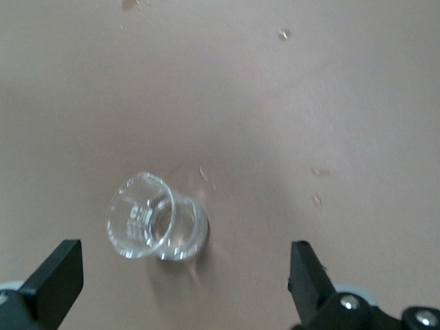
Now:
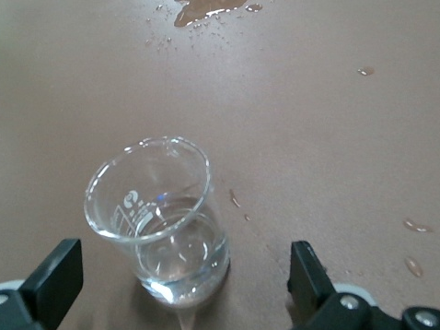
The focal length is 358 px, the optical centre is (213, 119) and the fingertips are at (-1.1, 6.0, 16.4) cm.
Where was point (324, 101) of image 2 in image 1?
[255, 74]
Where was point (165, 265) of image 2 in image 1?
[172, 239]
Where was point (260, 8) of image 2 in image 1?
out of view
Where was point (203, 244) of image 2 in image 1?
[190, 216]
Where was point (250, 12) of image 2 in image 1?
out of view
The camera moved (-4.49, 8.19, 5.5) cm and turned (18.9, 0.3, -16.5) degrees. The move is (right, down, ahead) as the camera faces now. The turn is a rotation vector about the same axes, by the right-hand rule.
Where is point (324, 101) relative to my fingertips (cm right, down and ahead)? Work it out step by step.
Same point in image 1: (255, 74)
Lens distortion: small
Without the rotation = (255, 74) rotated by (-18.9, -0.3, 16.5) degrees = (248, 206)
Shift in y = 206 - 101 = 105 px
Pixels from centre = 206 - 119 = 87 px
Depth = (focal length * move down - pixels from centre * move ahead) / shift = (358 * 8.19 - 87 * 5.5) / 105 = (2932.02 - 478.5) / 105 = 2453.52 / 105 = 23.4 cm
Right of the camera = (x - centre x) * depth / focal length = (324 - 213) * 23.4 / 358 = 7.3 cm
Down from the camera = (y - centre y) * depth / focal length = (101 - 119) * 23.4 / 358 = -1.2 cm
From the fingertips = (right, down, depth) - fingertips = (7.3, -1.2, 23.4) - (-1.1, 6.0, 16.4) = (8.4, -7.2, 7.0) cm
If I closed now, would that point be between the fingertips? no
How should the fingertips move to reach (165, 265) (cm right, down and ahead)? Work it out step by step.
Same point in image 1: (172, 239)
Lens distortion: small
Without the rotation = (172, 239) rotated by (-18.9, -0.3, 16.5) degrees = (105, 369)
Shift in y = 369 - 265 = 104 px
Pixels from centre = 369 - 119 = 250 px
Depth = (focal length * move down - pixels from centre * move ahead) / shift = (358 * 8.19 - 250 * 5.5) / 104 = (2932.02 - 1375) / 104 = 1557.02 / 104 = 15.0 cm
Right of the camera = (x - centre x) * depth / focal length = (165 - 213) * 15.0 / 358 = -2.0 cm
Down from the camera = (y - centre y) * depth / focal length = (265 - 119) * 15.0 / 358 = 6.1 cm
From the fingertips = (right, down, depth) - fingertips = (-2.0, 6.1, 15.0) - (-1.1, 6.0, 16.4) = (-0.9, 0.1, -1.4) cm
If I closed now, would that point be between the fingertips? yes
